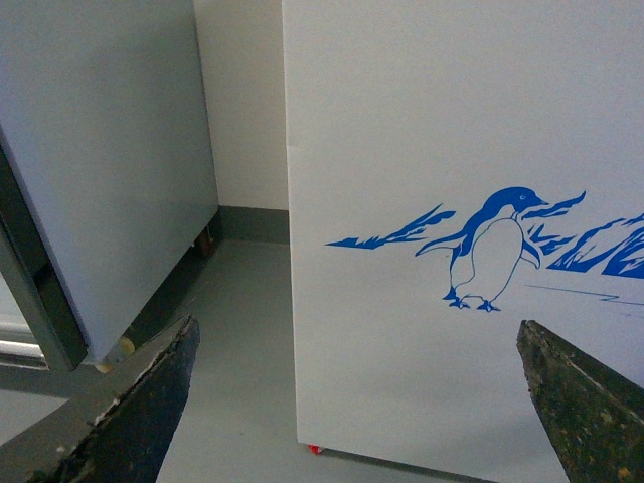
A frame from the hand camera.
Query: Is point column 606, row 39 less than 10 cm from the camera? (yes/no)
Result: No.
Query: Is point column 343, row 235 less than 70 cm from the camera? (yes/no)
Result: Yes.
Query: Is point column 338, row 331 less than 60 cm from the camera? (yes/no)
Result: Yes.
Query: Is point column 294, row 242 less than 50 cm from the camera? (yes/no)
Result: Yes.
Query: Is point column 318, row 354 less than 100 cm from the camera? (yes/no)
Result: Yes.
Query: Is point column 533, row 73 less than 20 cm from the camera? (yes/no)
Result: No.
